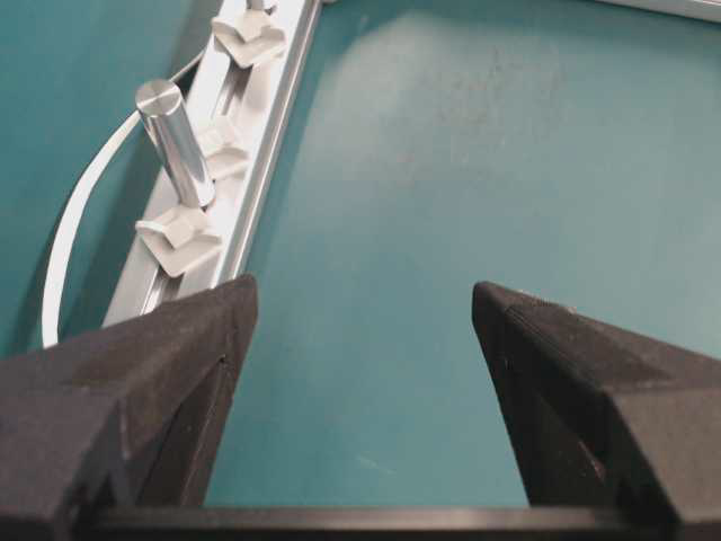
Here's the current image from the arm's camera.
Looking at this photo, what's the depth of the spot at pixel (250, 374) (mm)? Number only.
239
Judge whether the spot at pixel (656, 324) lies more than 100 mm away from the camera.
yes
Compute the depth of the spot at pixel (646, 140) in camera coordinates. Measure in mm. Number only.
276
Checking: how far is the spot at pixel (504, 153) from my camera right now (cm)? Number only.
27.4
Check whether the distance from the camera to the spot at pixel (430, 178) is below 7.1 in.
no
